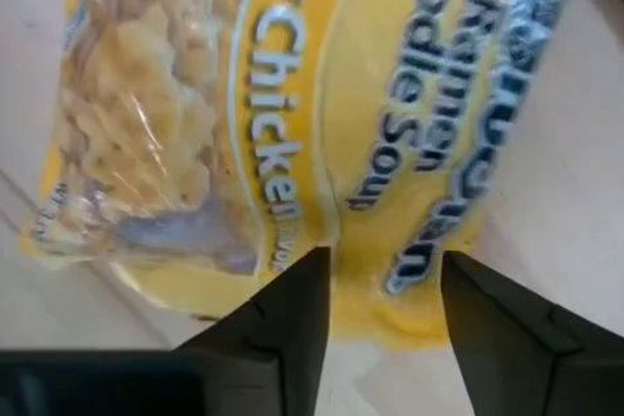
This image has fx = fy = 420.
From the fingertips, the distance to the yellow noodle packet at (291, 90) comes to 5 centimeters.
